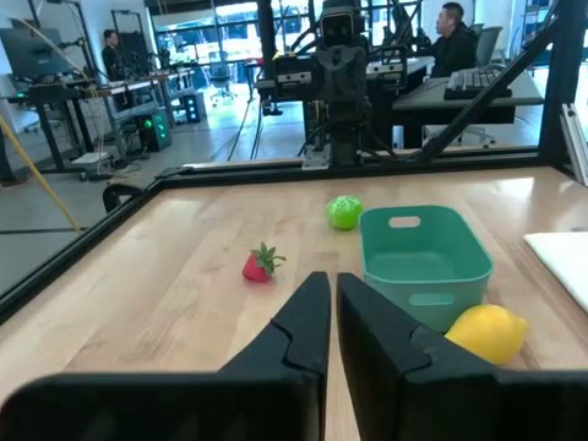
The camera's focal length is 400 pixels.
Point (x=161, y=91) — depth? [centimeters]
Answer: 463.1 centimeters
What is the distance between the camera and point (x=401, y=399)? [centimeters]
Answer: 6.0 centimeters
At what distance from the camera does point (x=37, y=352) appear? [centimeters]
Answer: 36.2 centimeters
Depth-wise, which is further back, point (x=320, y=228) or point (x=67, y=109)?
Answer: point (x=67, y=109)
distance from camera to point (x=333, y=238)? [centimeters]
Answer: 51.3 centimeters
What is the distance between the camera and point (x=582, y=17)? [centimeters]
Answer: 58.7 centimeters
How far is point (x=582, y=17) located from point (x=401, y=399)? [centimeters]
Answer: 74.9 centimeters
